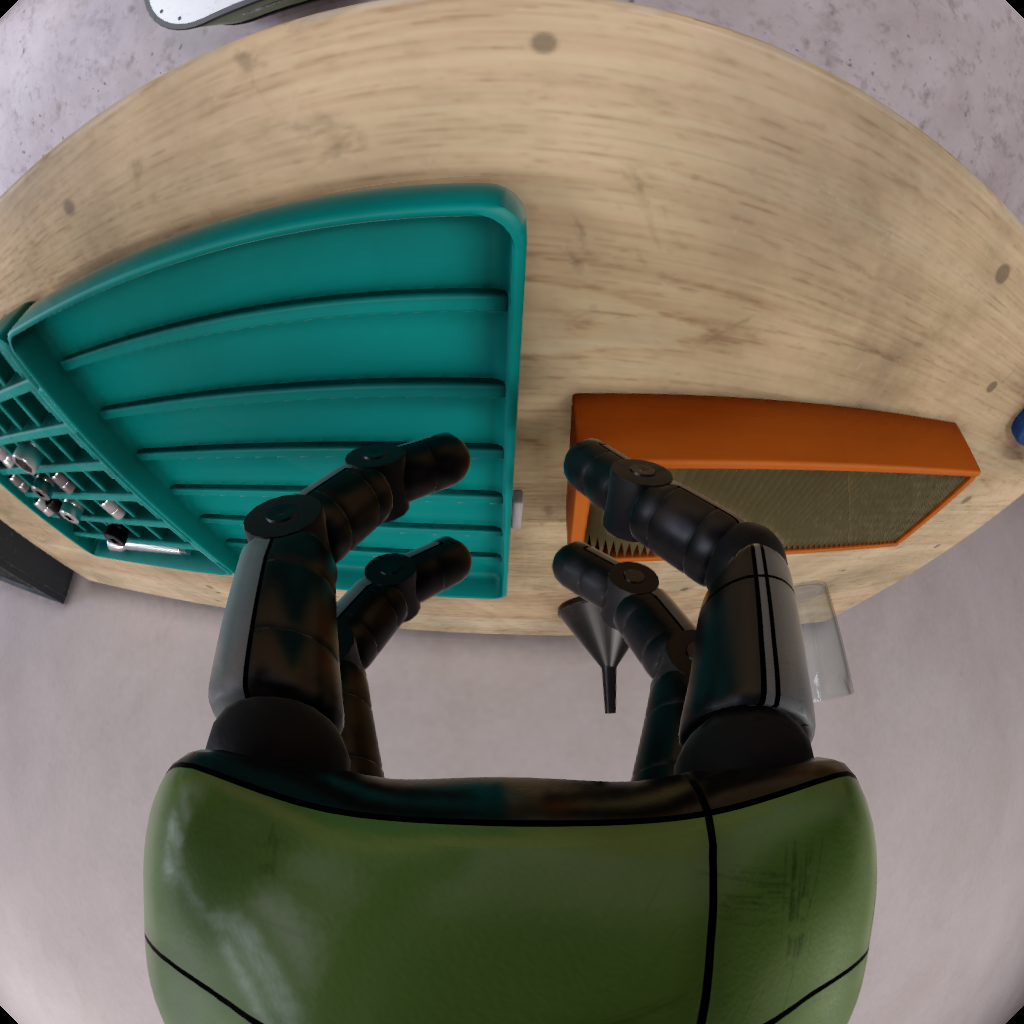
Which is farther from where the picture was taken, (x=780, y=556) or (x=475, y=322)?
(x=475, y=322)

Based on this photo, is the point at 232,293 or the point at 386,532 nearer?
the point at 232,293

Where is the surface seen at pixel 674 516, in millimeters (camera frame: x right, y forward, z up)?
(35, 89, -1)

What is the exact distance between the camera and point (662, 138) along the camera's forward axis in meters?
0.091

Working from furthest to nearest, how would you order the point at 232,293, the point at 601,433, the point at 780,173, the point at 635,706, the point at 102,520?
the point at 635,706 > the point at 102,520 > the point at 601,433 > the point at 232,293 > the point at 780,173

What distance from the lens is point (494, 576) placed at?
1.154 ft

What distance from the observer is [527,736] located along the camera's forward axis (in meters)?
0.544

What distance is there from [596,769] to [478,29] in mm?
686

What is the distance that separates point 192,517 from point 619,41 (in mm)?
370

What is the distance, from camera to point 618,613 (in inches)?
4.72

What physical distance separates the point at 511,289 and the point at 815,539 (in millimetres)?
261

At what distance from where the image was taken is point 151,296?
11.6 cm

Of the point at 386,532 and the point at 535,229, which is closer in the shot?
the point at 535,229

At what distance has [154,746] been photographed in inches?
18.60

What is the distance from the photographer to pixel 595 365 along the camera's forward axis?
0.592 ft

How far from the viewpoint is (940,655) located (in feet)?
1.879

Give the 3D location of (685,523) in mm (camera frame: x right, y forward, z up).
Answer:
(37, 87, -2)

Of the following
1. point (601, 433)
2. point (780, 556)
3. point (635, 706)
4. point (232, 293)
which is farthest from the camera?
point (635, 706)

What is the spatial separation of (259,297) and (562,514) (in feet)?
0.753

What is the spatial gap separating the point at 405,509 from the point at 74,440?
0.310m

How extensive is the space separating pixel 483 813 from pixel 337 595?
19.94 inches

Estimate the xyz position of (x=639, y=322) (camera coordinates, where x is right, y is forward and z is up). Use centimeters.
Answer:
(5.2, 15.8, 7.7)

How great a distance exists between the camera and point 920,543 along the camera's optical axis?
1.114ft
